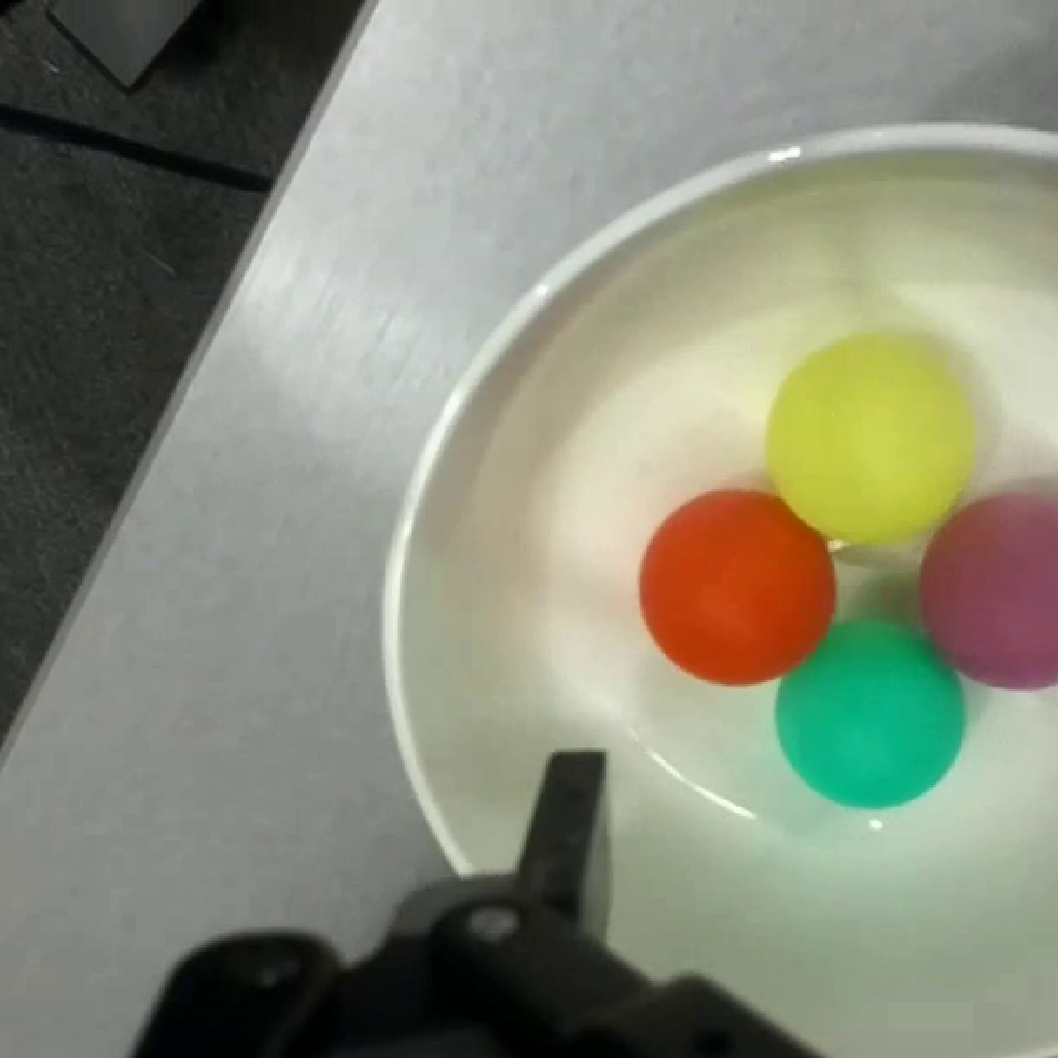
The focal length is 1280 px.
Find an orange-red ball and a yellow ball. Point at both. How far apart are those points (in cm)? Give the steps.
Orange-red ball: at (738, 589), depth ≈ 24.5 cm
Yellow ball: at (870, 441), depth ≈ 23.2 cm
Difference across the image ≈ 3.5 cm
Depth difference = 24.5 − 23.2 = 1.3 cm
Distance = √(difference across the image² + depth difference²) = √(3.5² + 1.3²) = 3.7 cm
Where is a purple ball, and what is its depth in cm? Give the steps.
Pixel: (1018, 589)
Opposite edges: (1020, 489), (1020, 689)
Apparent size = 689 − 489 = 200 px
Real size ≈ 3.9 cm
Depth = focal length × real size ÷ apparent size = 1280 × 3.9 ÷ 200 = 25.0 cm
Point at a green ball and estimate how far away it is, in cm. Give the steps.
Pixel: (870, 716)
Opposite edges: (806, 783), (935, 653)
Apparent size = √((935 − 806)² + (783 − 653)²) = 183 px
Real size ≈ 3.7 cm
Depth = focal length × real size ÷ apparent size = 1280 × 3.7 ÷ 183 = 25.9 cm
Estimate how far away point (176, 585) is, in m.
0.29
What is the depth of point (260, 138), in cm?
97.9
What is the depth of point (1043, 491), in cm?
26.5
